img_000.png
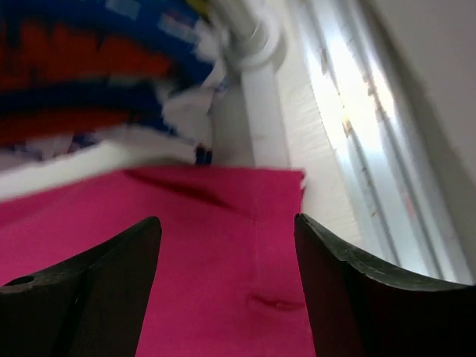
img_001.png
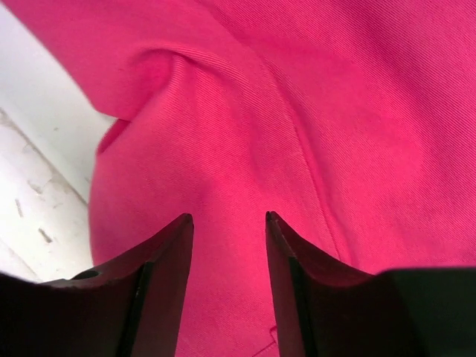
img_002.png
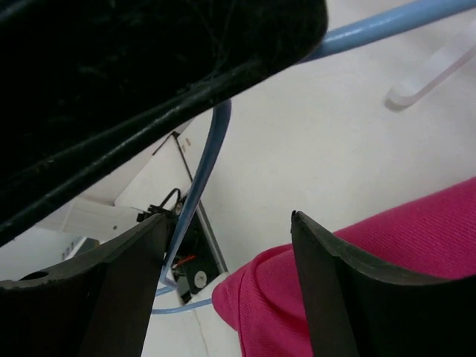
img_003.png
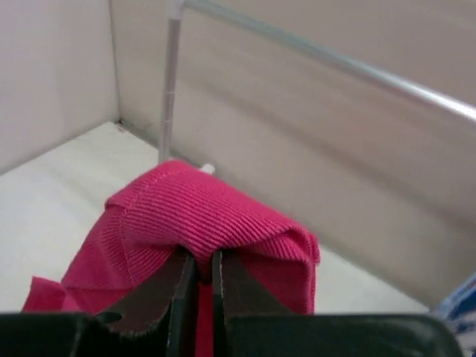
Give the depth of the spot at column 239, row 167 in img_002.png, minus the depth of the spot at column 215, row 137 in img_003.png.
-41.7cm
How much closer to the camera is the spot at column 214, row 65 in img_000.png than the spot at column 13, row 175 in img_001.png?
10.8cm
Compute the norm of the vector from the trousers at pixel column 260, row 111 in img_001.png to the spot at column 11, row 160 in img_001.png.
24.6cm
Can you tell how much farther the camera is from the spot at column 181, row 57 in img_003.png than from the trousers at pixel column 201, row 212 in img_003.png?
79.3cm
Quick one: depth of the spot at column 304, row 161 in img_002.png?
47.2cm
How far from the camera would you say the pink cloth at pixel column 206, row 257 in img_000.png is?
29.0cm
